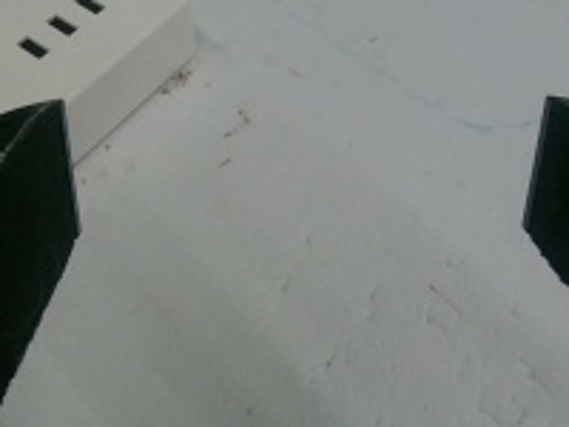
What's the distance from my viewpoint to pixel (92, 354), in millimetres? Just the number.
187
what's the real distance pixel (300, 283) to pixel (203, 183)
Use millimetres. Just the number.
50
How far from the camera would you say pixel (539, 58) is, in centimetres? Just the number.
25.6
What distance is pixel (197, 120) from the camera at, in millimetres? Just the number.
233
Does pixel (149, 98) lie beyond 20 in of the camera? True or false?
false
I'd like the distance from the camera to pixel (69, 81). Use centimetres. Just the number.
20.2
